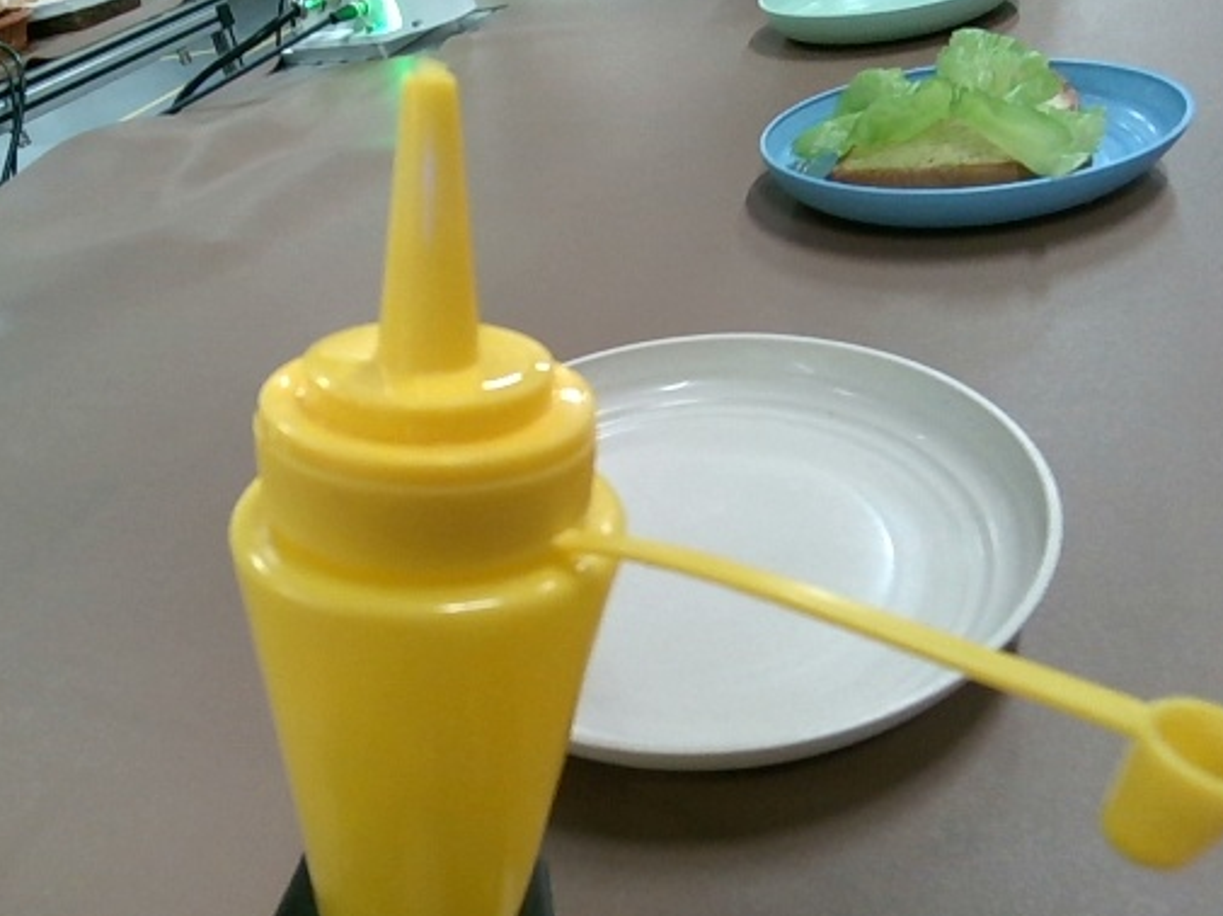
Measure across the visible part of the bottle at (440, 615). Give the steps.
True span ≈ 3.7 cm
Edge pixels: (238, 570), (590, 649)
Span in the image = √((590 - 238)² + (649 - 570)²) = 361 px
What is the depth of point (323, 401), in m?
0.09
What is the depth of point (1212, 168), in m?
0.44
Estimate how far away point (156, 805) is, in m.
0.27
